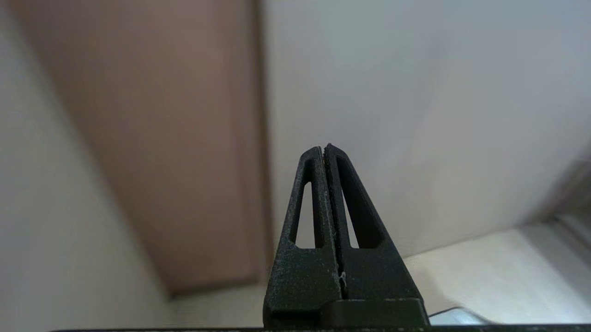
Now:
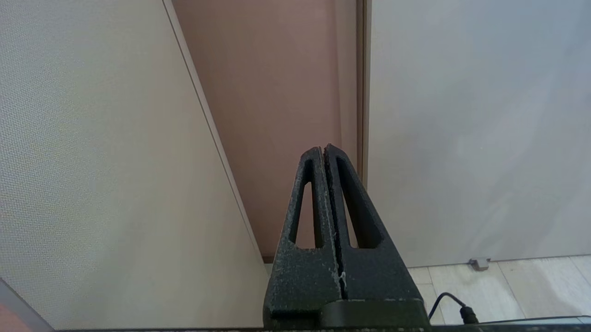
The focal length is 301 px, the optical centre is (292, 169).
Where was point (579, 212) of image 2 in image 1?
[448, 212]
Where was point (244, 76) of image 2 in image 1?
[134, 112]
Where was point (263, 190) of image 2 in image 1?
[168, 225]
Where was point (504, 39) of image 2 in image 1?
[389, 82]
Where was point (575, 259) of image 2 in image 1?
[446, 246]
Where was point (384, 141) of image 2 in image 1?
[291, 172]
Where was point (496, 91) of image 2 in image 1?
[385, 125]
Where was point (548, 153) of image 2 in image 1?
[426, 171]
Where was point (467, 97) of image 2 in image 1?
[361, 130]
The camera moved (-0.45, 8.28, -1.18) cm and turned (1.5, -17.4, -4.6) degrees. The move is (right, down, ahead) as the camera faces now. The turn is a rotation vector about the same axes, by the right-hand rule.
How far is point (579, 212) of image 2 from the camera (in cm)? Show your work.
Same point in image 1: (448, 212)
Lens distortion: too large to triangulate
Estimated depth: about 65.9 cm
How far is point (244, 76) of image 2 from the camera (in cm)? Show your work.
Same point in image 1: (134, 112)
Lens distortion: small
Corrected for the turn = (134, 112) rotated by (-1.5, 17.4, 4.6) degrees = (242, 118)
Parallax in y = 118 - 76 = 42 px
Pixels from centre = 118 - 169 = -51 px
Depth = (focal length * move down - pixels from centre * move ahead) / parallax = (301 * 8.28 - (-51) * (-1.18)) / 42 = (2492.28 - 60.18) / 42 = 2432.1 / 42 = 57.9 cm
